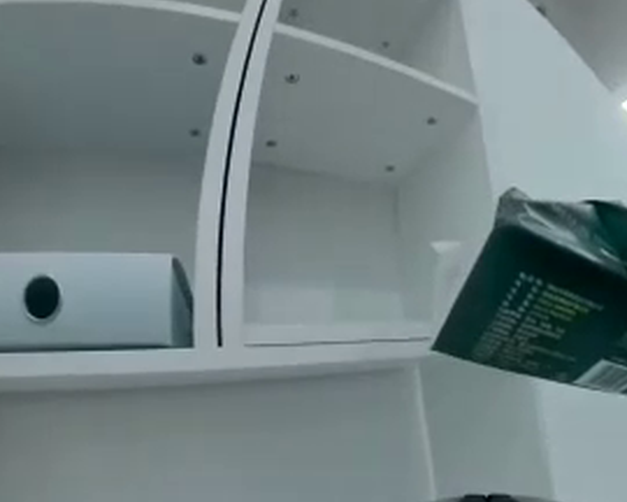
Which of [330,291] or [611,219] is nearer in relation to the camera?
[611,219]

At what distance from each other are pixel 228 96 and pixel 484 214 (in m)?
0.287

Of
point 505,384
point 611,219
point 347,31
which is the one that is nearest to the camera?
point 611,219

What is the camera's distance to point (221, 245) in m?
0.283

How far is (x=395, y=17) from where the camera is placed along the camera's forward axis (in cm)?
63.0

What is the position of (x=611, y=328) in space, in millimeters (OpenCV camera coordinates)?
(148, 36, 130)

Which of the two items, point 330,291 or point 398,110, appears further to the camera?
point 330,291

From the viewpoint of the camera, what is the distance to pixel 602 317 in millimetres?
129

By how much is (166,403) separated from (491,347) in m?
0.429

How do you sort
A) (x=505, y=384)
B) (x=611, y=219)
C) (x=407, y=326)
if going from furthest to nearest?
(x=505, y=384)
(x=407, y=326)
(x=611, y=219)

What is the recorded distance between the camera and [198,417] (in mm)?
452

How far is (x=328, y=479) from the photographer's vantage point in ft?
1.472

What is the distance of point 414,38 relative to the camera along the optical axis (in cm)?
65.1

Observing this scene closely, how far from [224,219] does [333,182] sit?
0.350 m

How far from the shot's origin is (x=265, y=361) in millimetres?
255

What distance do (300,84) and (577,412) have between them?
0.802 meters

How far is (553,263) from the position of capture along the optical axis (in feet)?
0.420

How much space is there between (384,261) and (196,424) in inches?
14.34

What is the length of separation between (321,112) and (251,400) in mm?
382

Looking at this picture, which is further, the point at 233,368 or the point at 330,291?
the point at 330,291

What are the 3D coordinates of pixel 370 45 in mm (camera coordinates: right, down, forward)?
(83, -418, 701)

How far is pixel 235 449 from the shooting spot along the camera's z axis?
1.460ft

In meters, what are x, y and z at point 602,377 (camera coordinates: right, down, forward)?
(0.165, 0.072, 0.148)
